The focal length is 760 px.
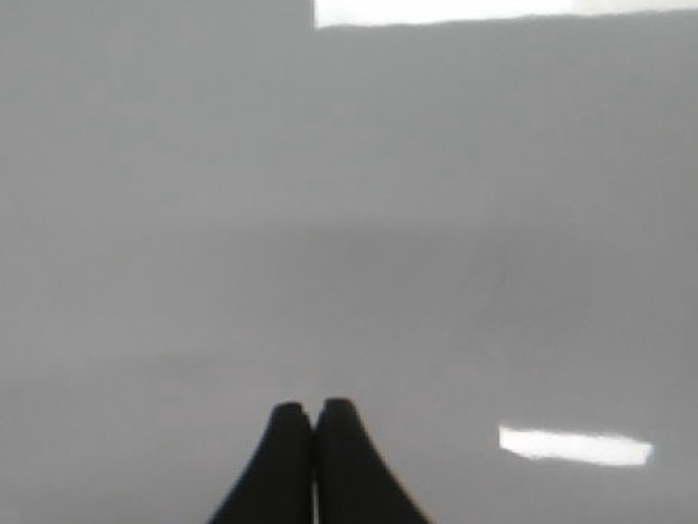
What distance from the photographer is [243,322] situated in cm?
19.5

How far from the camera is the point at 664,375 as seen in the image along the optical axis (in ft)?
0.590

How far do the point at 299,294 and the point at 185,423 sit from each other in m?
0.044

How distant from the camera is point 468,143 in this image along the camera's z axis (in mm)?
192

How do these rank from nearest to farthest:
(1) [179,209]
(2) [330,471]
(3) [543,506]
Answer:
(2) [330,471] → (3) [543,506] → (1) [179,209]

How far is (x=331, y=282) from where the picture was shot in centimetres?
19.3

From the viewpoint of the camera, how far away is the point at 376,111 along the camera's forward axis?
0.195 meters

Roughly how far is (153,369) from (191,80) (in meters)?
0.078

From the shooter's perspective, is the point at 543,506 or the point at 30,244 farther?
the point at 30,244

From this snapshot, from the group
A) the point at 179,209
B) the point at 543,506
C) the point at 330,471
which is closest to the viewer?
the point at 330,471

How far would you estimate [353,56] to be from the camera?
0.649ft

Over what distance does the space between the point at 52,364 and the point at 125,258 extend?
0.034 meters

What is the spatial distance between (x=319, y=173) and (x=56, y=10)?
9.1cm

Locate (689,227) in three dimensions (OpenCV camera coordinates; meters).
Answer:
(0.079, -0.008, 0.183)

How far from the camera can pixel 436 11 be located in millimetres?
196

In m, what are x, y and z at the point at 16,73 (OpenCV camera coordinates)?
(-0.094, -0.053, 0.212)

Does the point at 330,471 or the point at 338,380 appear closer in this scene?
the point at 330,471

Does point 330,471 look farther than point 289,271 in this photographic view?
No

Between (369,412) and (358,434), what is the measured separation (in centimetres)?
8.9

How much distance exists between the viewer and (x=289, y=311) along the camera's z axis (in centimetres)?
19.3

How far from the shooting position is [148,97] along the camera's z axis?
20.5cm

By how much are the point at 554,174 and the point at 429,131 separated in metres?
0.032

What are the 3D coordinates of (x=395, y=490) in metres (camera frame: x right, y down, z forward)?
(0.005, 0.026, 0.087)
